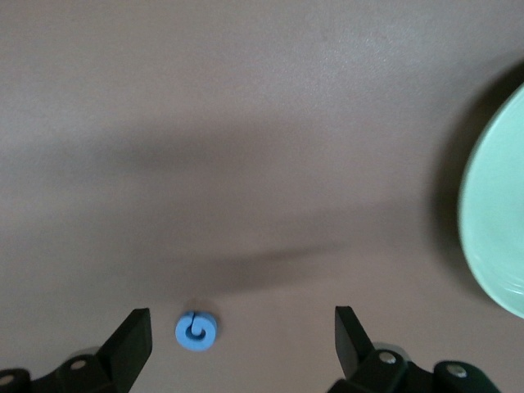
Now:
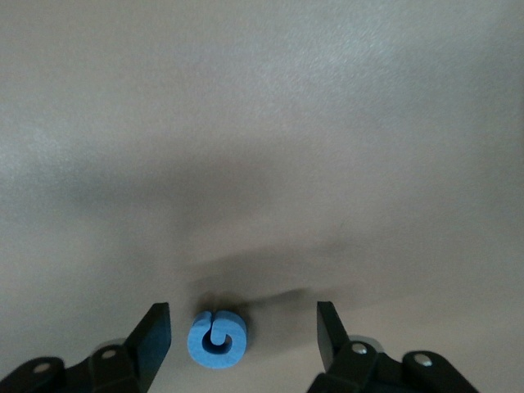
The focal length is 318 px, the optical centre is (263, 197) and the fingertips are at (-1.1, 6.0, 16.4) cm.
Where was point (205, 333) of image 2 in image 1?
[188, 326]
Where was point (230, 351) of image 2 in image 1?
[205, 339]
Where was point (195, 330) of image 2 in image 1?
[181, 323]
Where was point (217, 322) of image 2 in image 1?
[197, 320]
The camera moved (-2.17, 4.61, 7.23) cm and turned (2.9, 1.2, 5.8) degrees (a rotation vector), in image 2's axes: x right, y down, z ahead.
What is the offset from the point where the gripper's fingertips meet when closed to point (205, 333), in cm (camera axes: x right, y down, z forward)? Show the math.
Same point in image 1: (188, 326)
Lens distortion: small
With the camera's turn undone = (188, 326) rotated by (-2.9, -1.2, -5.8) degrees = (194, 353)
Shift in y = 353 - 333 = 20 px
Pixels from centre = 353 - 197 = 156 px
Depth = (focal length × move down - pixels from centre × move ahead) / shift = (318 × 4.61 - 156 × 7.23) / 20 = (1465.98 - 1127.88) / 20 = 338.1 / 20 = 16.9 cm
Right of the camera = (x - centre x) × depth / focal length = (205 - 263) × 16.9 / 318 = -3.1 cm
Down from the camera = (y - centre y) × depth / focal length = (333 - 197) × 16.9 / 318 = 7.2 cm
Offset = (right, down, depth) - fingertips = (-3.1, 7.2, 16.9) - (-1.1, 6.0, 16.4) = (-2.0, 1.2, 0.5) cm
Between the fingers? maybe
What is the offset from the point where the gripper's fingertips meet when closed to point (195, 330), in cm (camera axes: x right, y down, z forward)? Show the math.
Same point in image 1: (181, 323)
Lens distortion: small
With the camera's turn undone = (181, 323) rotated by (-2.9, -1.2, -5.8) degrees = (186, 351)
Shift in y = 351 - 330 = 21 px
Pixels from centre = 351 - 197 = 154 px
Depth = (focal length × move down - pixels from centre × move ahead) / shift = (318 × 4.61 - 154 × 7.23) / 21 = (1465.98 - 1113.42) / 21 = 352.56 / 21 = 16.8 cm
Right of the camera = (x - centre x) × depth / focal length = (195 - 263) × 16.8 / 318 = -3.6 cm
Down from the camera = (y - centre y) × depth / focal length = (330 - 197) × 16.8 / 318 = 7.0 cm
Offset = (right, down, depth) - fingertips = (-3.6, 7.0, 16.8) - (-1.1, 6.0, 16.4) = (-2.5, 1.0, 0.4) cm
Between the fingers? maybe
